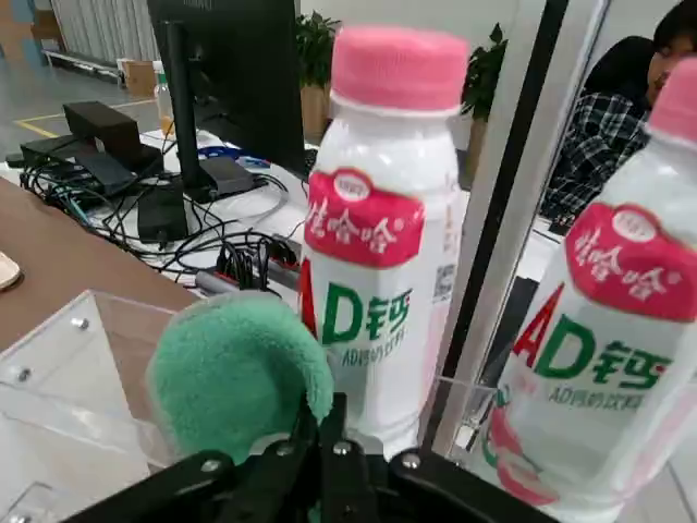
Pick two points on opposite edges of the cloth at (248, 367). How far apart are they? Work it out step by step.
Physical size ~ 6.3 cm
Edges: (153, 414), (313, 336)
Size in pixels = sqrt((313 - 153)**2 + (414 - 336)**2) = 178 px
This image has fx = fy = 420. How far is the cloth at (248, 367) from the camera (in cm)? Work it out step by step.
Depth = focal length * physical size / size in pixels = 420 * 6.3 / 178 = 14.9 cm
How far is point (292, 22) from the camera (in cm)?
64.4
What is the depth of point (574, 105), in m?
0.234
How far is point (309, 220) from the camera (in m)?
0.140
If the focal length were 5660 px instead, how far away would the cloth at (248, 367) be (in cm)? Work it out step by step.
Depth = focal length * physical size / size in pixels = 5660 * 6.3 / 178 = 200.3 cm
